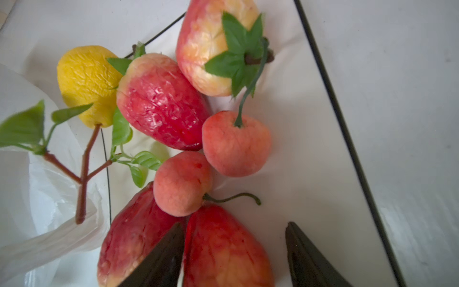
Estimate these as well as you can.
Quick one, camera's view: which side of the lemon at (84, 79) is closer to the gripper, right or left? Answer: right
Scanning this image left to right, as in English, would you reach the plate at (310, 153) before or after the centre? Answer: after
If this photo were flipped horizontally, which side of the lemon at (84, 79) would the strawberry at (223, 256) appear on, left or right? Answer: left
